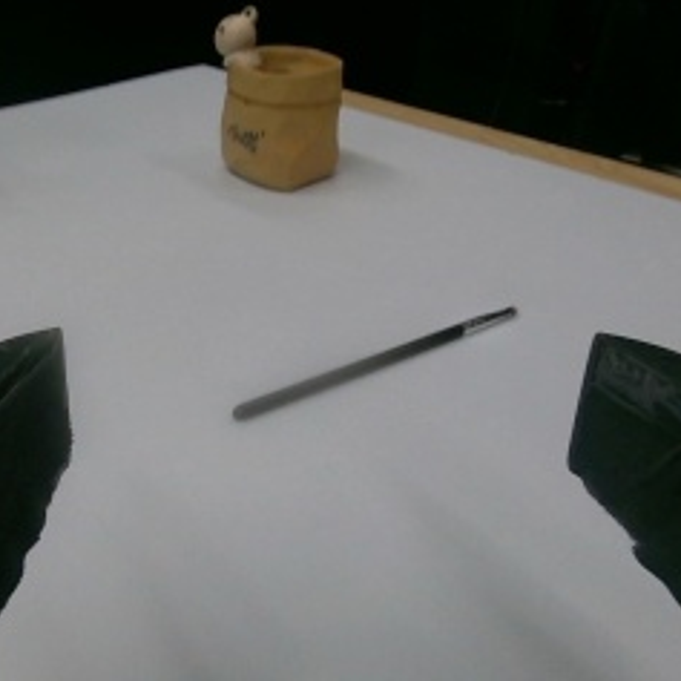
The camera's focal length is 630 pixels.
Would you say the small tan pot at (285, 93) is farther from the viewer than the thin dark pen at (283, 397), or closer to the viewer? Answer: Farther
In the image, is the small tan pot at (285, 93) down or up with respect to the thin dark pen at (283, 397)? Answer: Up
Would the small tan pot at (285, 93) be too wide to fit between fingers spread 100 millimeters apart? Answer: No
